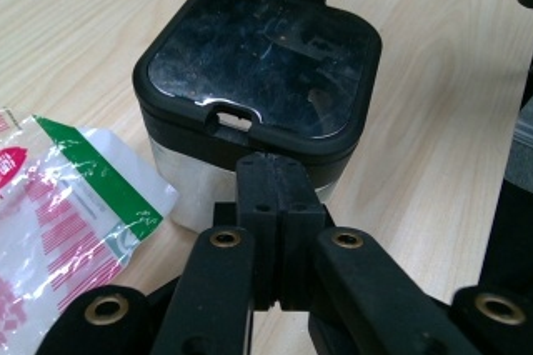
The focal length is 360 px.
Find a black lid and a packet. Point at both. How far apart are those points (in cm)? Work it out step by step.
Black lid: at (264, 55), depth ~ 12.2 cm
Packet: at (29, 202), depth ~ 14.6 cm
Difference in the image plane ~ 10.7 cm
Depth difference = 14.6 - 12.2 = 2.4 cm
Distance = sqrt(difference in the image plane**2 + depth difference**2) = sqrt(10.7**2 + 2.4**2) = 11.0 cm
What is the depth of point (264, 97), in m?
0.113
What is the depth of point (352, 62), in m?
0.123
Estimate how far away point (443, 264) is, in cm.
18.1
